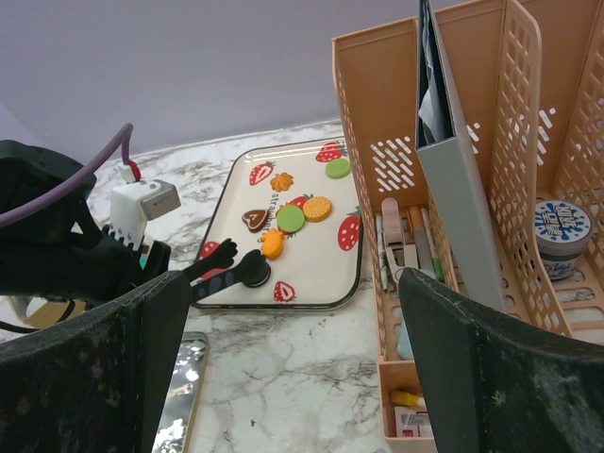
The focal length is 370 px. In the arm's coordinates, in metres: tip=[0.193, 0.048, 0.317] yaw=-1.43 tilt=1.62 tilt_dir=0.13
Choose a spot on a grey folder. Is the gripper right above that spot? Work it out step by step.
Grey folder: at (445, 153)
Where the gripper would land: (386, 450)
Offset right in the picture: about 0.075 m
Offset up in the picture: about 0.061 m
Picture right, in the arm's axes = (cos(yaw), sin(yaw)) = (cos(-1.43), sin(-1.43)) = (0.140, -0.990)
Picture up, in the arm's axes = (-sin(yaw), cos(yaw)) = (0.990, 0.140)
Move = offset right * picture right + offset up * picture up = 0.075 * (0.140, -0.990) + 0.061 * (0.990, 0.140) = (0.071, -0.066) m
Target = tip + move = (0.193, 0.048) + (0.071, -0.066) = (0.264, -0.018) m
Distance to move = sqrt(0.071^2 + (-0.066)^2) = 0.097 m
Lined up (within 0.02 m)? 0.097 >= 0.02, so no
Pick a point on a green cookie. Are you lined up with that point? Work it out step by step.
Green cookie: at (290, 217)
Where the gripper would land: (386, 450)
Offset right in the picture: about -0.102 m
Offset up in the picture: about 0.333 m
Picture right, in the arm's axes = (cos(yaw), sin(yaw)) = (cos(-1.43), sin(-1.43)) = (0.140, -0.990)
Picture up, in the arm's axes = (-sin(yaw), cos(yaw)) = (0.990, 0.140)
Move = offset right * picture right + offset up * picture up = -0.102 * (0.140, -0.990) + 0.333 * (0.990, 0.140) = (0.315, 0.148) m
Target = tip + move = (0.193, 0.048) + (0.315, 0.148) = (0.508, 0.196) m
Distance to move = sqrt(0.315^2 + 0.148^2) = 0.348 m
Lined up (within 0.02 m)? 0.348 >= 0.02, so no
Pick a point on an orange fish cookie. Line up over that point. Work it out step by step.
Orange fish cookie: at (317, 208)
Where the gripper would land: (386, 450)
Offset right in the picture: about -0.057 m
Offset up in the picture: about 0.340 m
Picture right, in the arm's axes = (cos(yaw), sin(yaw)) = (cos(-1.43), sin(-1.43)) = (0.140, -0.990)
Picture up, in the arm's axes = (-sin(yaw), cos(yaw)) = (0.990, 0.140)
Move = offset right * picture right + offset up * picture up = -0.057 * (0.140, -0.990) + 0.340 * (0.990, 0.140) = (0.329, 0.104) m
Target = tip + move = (0.193, 0.048) + (0.329, 0.104) = (0.522, 0.152) m
Distance to move = sqrt(0.329^2 + 0.104^2) = 0.345 m
Lined up before moving (within 0.02 m)? 0.345 >= 0.02, so no
